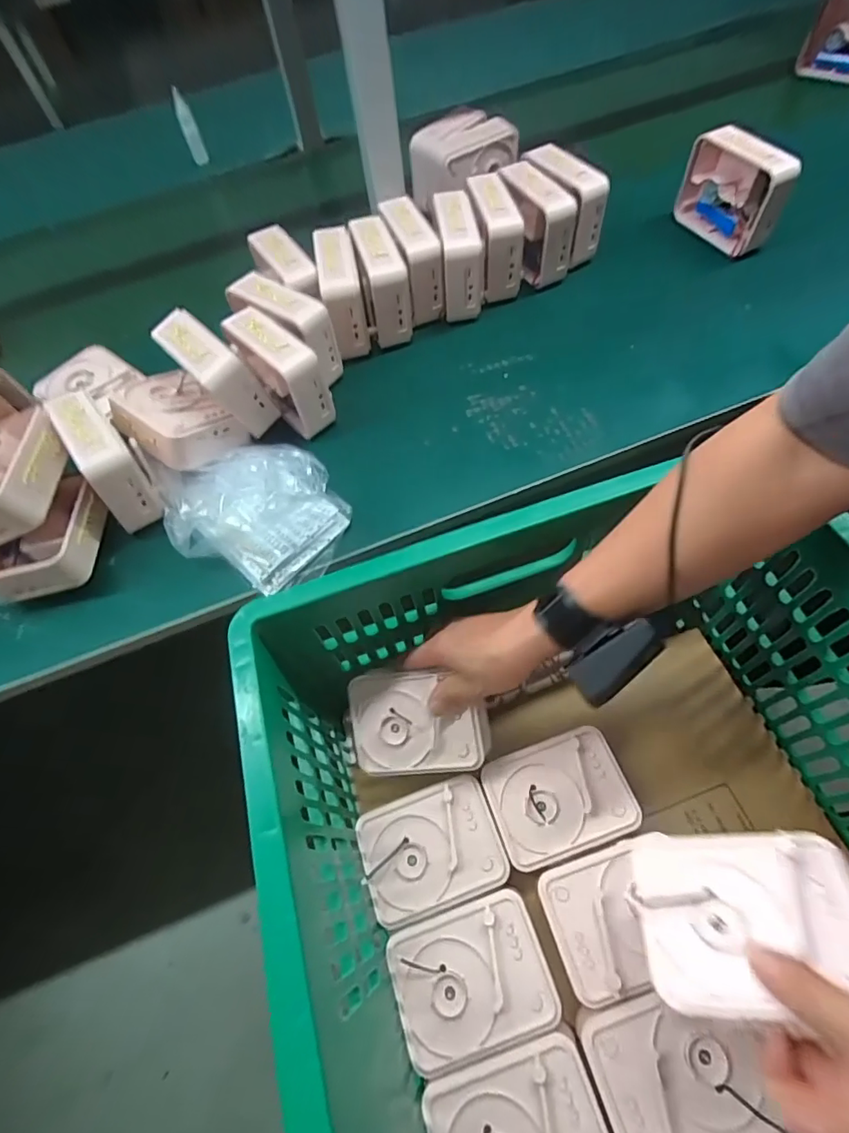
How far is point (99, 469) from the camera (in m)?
0.491
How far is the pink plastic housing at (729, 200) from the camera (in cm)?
64.2
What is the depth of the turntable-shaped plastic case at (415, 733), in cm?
49.3
